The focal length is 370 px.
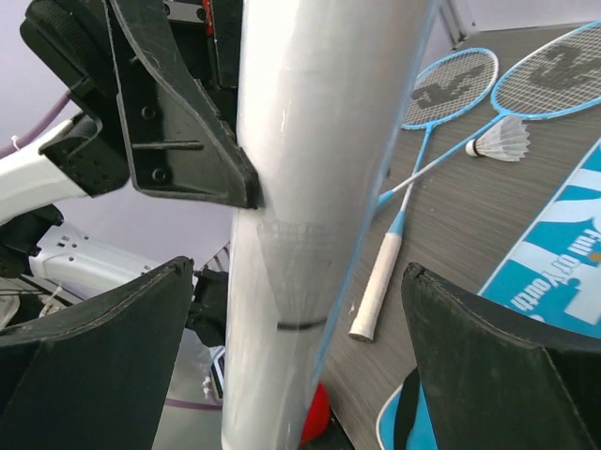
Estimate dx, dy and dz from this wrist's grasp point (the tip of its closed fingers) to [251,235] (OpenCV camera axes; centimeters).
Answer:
(-1.8, -1.3, 0.3)

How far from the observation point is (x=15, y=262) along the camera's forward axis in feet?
1.410

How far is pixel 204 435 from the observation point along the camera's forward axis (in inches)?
20.65

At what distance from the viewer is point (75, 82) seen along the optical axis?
10.17 inches

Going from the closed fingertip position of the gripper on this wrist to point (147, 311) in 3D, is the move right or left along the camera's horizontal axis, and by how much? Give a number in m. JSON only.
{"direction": "left", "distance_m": 0.042}

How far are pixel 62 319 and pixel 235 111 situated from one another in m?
0.153

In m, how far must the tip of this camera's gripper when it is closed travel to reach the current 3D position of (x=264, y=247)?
0.015

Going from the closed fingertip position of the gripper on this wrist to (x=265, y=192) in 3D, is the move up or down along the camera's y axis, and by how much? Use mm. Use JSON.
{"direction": "up", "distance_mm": 30}

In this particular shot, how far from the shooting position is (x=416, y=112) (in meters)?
0.723

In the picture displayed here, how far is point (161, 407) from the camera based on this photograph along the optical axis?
118 millimetres

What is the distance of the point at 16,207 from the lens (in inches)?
14.46

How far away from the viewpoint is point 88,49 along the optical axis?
0.231 m

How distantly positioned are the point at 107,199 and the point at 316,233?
2.235ft

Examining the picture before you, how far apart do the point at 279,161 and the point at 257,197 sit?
0.70 inches

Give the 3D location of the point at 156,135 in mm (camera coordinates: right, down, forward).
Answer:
(-71, -44, 178)

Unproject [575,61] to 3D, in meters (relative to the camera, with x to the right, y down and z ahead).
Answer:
(0.415, -0.248, 0.552)

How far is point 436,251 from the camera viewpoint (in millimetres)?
490

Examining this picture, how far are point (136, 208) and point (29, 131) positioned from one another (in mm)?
216

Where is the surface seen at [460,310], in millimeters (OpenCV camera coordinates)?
(41, 22, 94)

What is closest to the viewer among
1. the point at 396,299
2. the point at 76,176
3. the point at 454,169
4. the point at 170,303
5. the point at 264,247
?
the point at 170,303

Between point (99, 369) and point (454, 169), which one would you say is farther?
point (454, 169)

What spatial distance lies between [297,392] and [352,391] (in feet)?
0.850

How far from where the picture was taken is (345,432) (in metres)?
0.411

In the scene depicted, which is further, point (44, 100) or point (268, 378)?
point (44, 100)

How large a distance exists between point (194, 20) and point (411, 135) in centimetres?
56.1

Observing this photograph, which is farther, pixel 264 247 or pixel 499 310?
pixel 264 247

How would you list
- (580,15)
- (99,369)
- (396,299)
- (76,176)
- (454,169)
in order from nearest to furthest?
(99,369) → (76,176) → (396,299) → (454,169) → (580,15)
